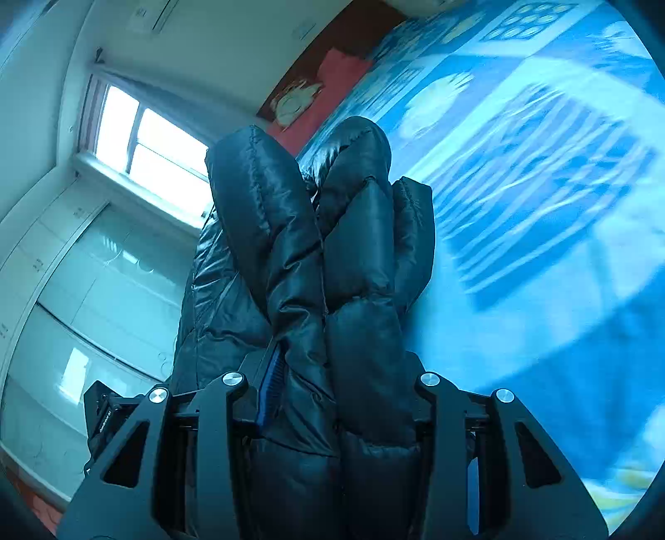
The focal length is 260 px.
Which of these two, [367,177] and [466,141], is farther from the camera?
[466,141]

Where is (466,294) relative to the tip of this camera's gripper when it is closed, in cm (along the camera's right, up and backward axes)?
(7.6, 2.1, -0.4)

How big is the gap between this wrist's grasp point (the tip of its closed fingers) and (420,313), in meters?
0.063

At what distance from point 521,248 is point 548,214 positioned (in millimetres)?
26

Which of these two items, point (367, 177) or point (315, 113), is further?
point (315, 113)

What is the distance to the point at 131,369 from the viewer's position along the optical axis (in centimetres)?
148.5

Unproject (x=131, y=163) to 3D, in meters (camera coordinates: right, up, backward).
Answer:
(-2.043, 1.051, -1.834)

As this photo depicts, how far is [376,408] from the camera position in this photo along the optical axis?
6.9 centimetres

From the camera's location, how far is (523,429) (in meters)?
0.046

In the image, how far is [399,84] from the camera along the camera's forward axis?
423 millimetres

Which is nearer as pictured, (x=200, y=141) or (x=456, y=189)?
(x=456, y=189)

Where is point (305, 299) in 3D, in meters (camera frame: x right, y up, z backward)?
(-0.011, -0.013, -0.099)

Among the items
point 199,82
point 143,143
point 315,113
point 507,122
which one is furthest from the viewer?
point 143,143

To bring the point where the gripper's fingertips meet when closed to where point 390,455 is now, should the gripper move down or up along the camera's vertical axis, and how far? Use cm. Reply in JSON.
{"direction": "down", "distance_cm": 2.0}

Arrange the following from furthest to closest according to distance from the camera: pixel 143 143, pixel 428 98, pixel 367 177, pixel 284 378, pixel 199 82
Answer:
pixel 143 143 → pixel 199 82 → pixel 428 98 → pixel 367 177 → pixel 284 378

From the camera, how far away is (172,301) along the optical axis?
206.3cm

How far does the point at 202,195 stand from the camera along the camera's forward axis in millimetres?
2198

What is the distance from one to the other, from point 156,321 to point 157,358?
344 mm

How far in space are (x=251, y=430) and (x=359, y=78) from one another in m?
1.340

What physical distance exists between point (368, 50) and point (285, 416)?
5.700ft

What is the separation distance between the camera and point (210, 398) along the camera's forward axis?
2.50 inches

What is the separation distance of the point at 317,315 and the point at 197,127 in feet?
6.436

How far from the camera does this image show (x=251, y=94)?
1.429m

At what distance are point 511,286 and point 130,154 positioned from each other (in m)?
2.899

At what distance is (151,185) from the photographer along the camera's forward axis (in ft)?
6.430

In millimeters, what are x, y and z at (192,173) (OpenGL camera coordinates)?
(-1312, 873, -2015)

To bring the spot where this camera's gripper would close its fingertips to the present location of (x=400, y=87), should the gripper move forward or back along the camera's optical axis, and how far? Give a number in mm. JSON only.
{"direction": "forward", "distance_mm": 282}
